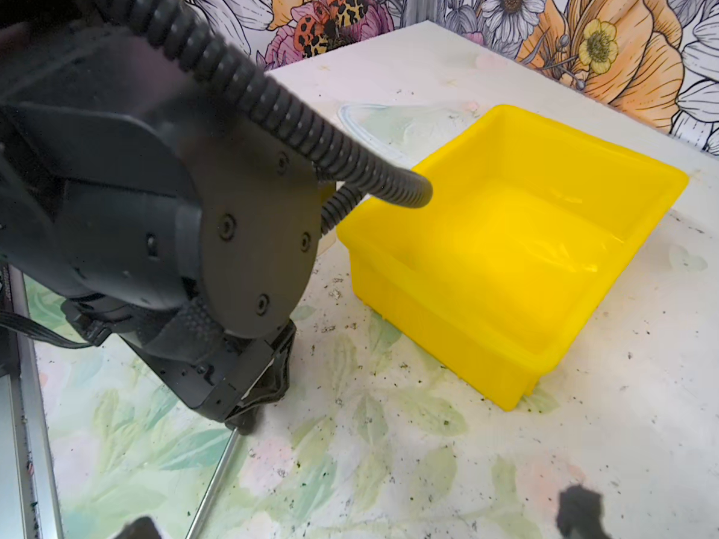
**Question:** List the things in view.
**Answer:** Black robot arm, ribbed black cable, yellow bin, thin metal rod, leaf-patterned tabletop, floral backdrop.

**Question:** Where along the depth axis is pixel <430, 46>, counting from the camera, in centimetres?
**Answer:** 71.4 centimeters

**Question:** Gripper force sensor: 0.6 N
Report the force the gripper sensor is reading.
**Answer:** The gripper force sensor reads 0.6 N.

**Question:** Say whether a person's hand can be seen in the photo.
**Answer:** No, no hand is visible.

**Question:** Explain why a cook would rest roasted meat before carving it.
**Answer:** Resting helps the meat hold on to its juices when it is cut.

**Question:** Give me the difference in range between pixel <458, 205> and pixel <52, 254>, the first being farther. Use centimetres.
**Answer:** 31.1 centimeters

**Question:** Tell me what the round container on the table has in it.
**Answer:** The container is rectangular, and looks empty.

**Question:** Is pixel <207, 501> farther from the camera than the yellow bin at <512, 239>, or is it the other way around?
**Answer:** the yellow bin at <512, 239>

